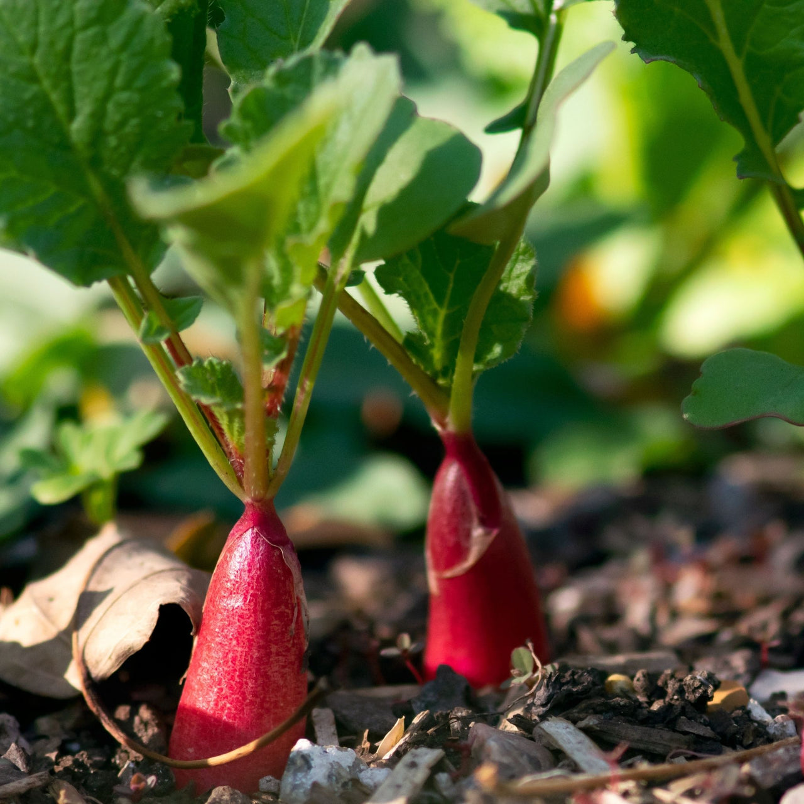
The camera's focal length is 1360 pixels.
The distance from the point at (239, 584) to the pale green stalk at (505, 244) is 8cm.
The depth at the twig at (623, 775) is 23cm.
Along the camera's viewing axis, the radish at (448, 365) is 28cm out.
